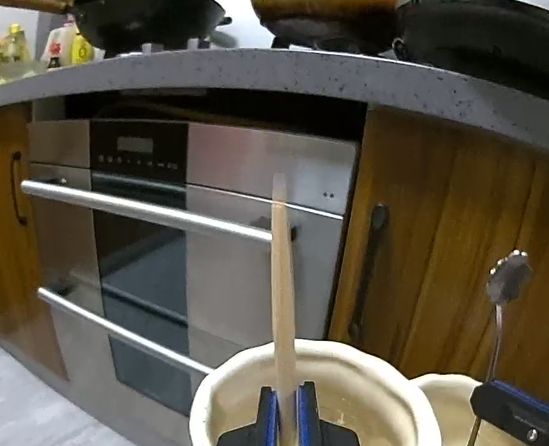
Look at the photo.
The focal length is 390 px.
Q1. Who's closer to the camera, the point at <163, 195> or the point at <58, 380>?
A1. the point at <163, 195>

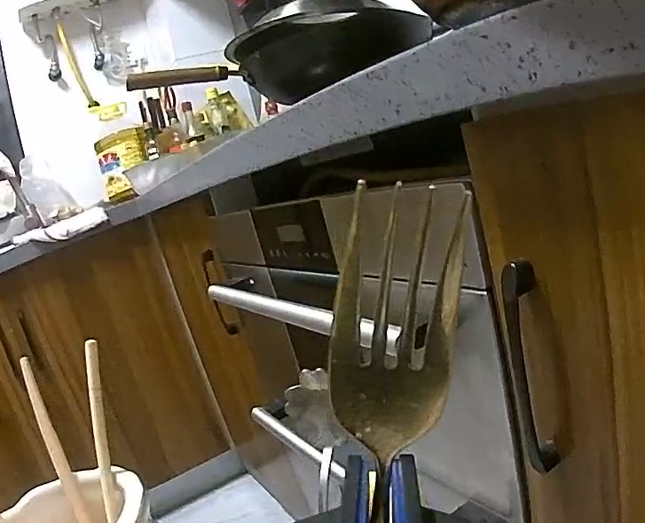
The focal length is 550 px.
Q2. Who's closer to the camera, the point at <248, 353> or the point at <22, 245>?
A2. the point at <248, 353>

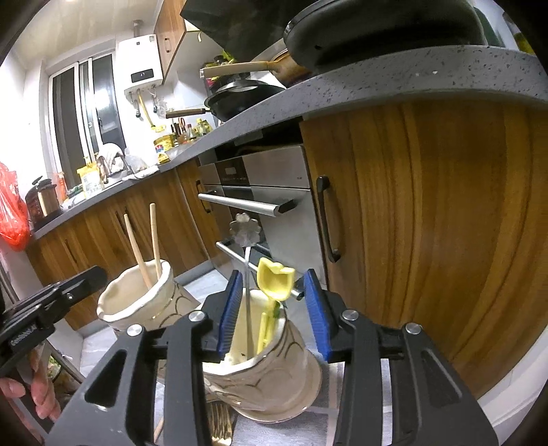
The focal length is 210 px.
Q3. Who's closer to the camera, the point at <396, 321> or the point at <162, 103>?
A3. the point at <396, 321>

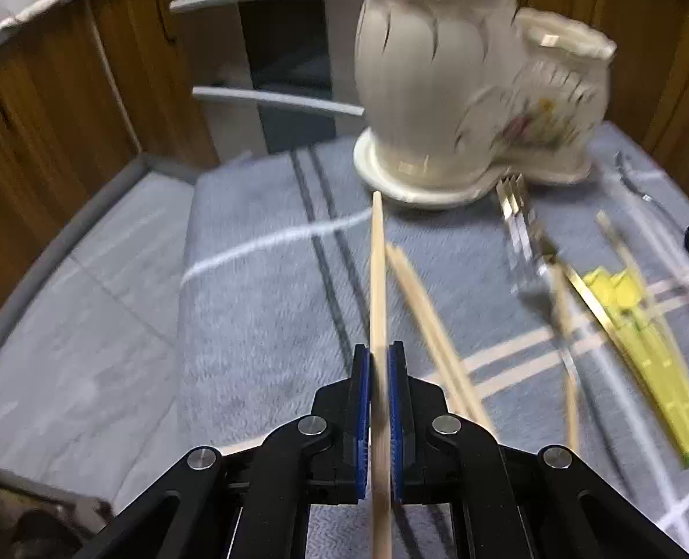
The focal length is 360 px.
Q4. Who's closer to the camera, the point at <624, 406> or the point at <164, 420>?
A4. the point at <624, 406>

